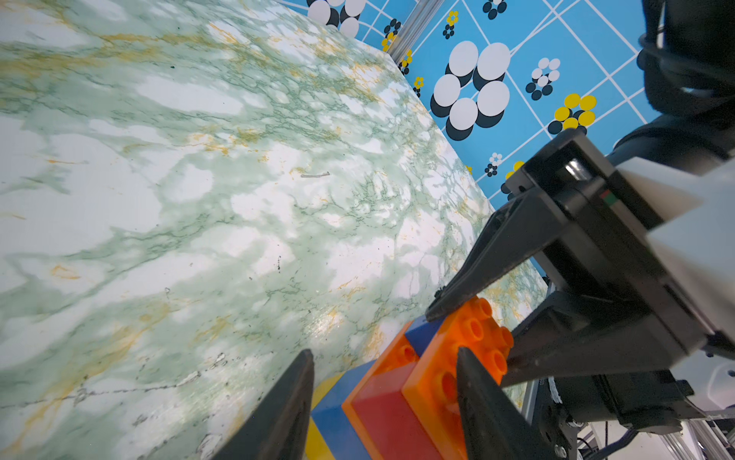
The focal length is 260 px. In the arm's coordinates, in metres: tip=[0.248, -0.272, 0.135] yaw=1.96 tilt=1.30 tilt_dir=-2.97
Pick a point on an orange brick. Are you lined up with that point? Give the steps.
Orange brick: pixel (437, 378)
Where the gripper would land if lowered vertically: (265, 409)
Offset right in the picture ~ 0.025 m
Offset up in the picture ~ -0.003 m
Picture right, in the arm's axes = (cos(yaw), sin(yaw)) = (cos(1.96), sin(1.96)) = (-0.379, 0.925)
Picture up, in the arm's axes = (-sin(yaw), cos(yaw)) = (-0.925, -0.379)
Move = offset right * picture right + offset up * picture up = 0.025 * (-0.379, 0.925) + (-0.003) * (-0.925, -0.379) = (-0.007, 0.024) m
Goal = tip + move = (0.248, -0.272) + (-0.007, 0.024) = (0.241, -0.248) m
Length of the move = sqrt((-0.007)**2 + 0.024**2) = 0.025 m
Lined up (within 0.02 m)? 0.025 >= 0.02, so no
